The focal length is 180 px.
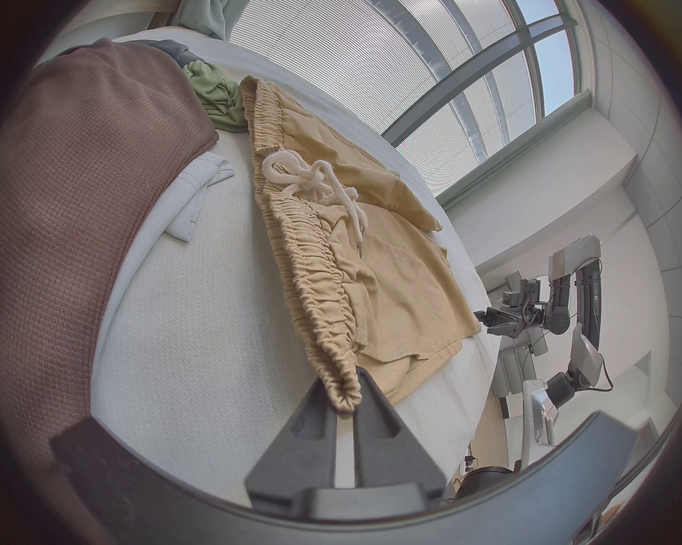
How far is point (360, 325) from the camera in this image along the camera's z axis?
0.089 m

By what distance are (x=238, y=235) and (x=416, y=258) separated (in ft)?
0.819

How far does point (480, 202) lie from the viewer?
1.618m

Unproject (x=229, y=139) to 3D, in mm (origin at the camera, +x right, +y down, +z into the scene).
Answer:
(-115, -139, 147)

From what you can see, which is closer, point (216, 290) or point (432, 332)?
point (216, 290)

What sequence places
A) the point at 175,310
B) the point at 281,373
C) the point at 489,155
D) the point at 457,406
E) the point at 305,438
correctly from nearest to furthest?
the point at 305,438 → the point at 175,310 → the point at 281,373 → the point at 457,406 → the point at 489,155

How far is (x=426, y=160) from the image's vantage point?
4.723ft

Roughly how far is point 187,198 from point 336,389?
132mm

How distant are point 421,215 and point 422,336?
246 millimetres

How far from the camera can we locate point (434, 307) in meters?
0.240

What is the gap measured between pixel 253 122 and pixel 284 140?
39 mm

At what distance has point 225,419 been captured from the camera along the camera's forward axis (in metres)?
0.061

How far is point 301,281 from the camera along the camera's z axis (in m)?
0.081

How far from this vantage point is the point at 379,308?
6.45 inches

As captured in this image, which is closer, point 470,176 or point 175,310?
point 175,310

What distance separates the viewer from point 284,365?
94 millimetres

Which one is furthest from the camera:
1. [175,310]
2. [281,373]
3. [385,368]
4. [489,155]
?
[489,155]

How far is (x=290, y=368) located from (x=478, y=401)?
0.371 m

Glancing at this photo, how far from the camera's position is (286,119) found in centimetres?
14.3

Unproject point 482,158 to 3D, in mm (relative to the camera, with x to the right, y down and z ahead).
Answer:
(1476, -1200, 1416)

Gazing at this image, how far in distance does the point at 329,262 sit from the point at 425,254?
26.1 cm

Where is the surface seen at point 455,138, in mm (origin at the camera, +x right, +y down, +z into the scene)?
(1007, -1190, 1230)

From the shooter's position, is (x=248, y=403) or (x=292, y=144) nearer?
(x=248, y=403)
